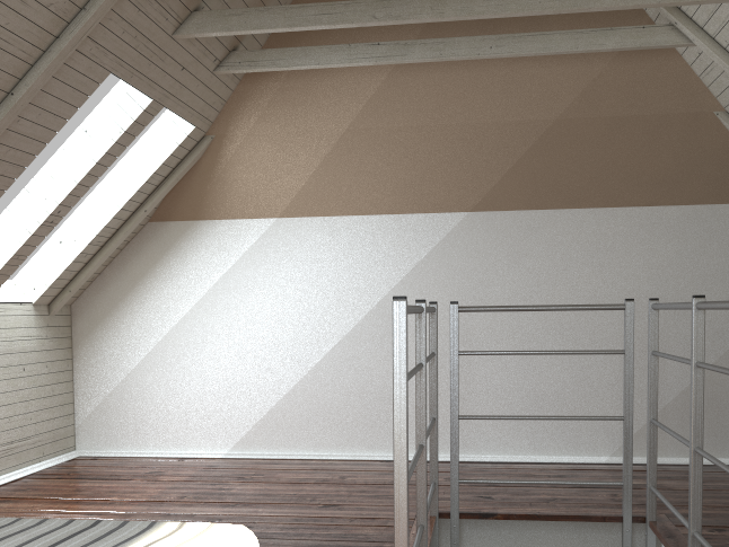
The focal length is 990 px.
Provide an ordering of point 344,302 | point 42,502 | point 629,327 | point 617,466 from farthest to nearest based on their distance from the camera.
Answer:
point 344,302
point 617,466
point 42,502
point 629,327

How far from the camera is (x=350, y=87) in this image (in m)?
4.89

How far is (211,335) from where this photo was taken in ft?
17.6

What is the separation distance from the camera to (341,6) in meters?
3.89

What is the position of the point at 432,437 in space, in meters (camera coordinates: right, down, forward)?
(0.26, 0.63, 3.78)

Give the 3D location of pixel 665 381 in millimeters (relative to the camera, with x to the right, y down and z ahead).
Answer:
(1514, 551, 5078)

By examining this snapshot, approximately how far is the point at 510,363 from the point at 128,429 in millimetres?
2119

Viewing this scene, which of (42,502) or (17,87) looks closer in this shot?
(17,87)

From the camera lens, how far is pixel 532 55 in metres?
4.44

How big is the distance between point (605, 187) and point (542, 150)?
38cm

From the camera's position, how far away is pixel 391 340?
5248 mm

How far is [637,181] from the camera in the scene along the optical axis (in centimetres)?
505

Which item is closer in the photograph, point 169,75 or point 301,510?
point 301,510

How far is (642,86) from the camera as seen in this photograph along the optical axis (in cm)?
478

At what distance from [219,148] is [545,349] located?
1963 millimetres

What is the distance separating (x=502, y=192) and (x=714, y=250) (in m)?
1.08

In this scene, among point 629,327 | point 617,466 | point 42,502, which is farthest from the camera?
point 617,466

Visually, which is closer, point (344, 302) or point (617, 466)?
point (617, 466)

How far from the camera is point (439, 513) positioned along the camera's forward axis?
383 centimetres

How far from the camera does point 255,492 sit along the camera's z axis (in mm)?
4277

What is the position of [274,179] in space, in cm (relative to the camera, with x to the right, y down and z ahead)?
(-47, -48, 522)

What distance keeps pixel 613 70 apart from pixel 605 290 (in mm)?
1082

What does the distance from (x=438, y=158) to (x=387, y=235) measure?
49cm
